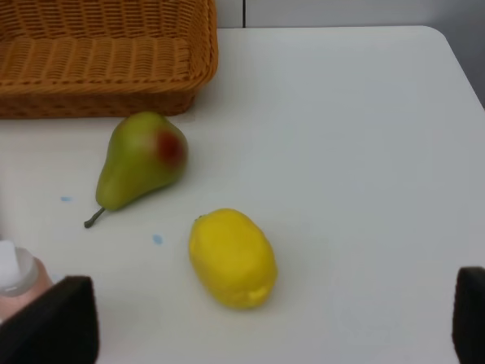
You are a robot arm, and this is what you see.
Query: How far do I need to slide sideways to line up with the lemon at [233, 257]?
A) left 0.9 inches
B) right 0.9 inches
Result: A)
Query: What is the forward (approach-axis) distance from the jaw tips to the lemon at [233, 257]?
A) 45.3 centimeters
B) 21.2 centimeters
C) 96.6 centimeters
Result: B)
